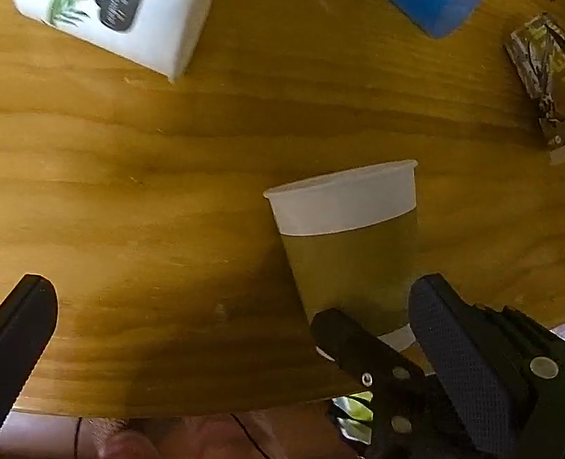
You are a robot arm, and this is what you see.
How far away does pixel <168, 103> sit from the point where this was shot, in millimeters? That's 198 millimeters.
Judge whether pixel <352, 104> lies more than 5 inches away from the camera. Yep.
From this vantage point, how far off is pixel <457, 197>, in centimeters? It's 27.2 centimeters away.
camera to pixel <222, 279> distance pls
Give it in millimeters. That's 205 millimeters.
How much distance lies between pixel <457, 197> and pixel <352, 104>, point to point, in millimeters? Around 99 millimeters.
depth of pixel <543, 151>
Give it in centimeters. It's 32.6 centimeters away.
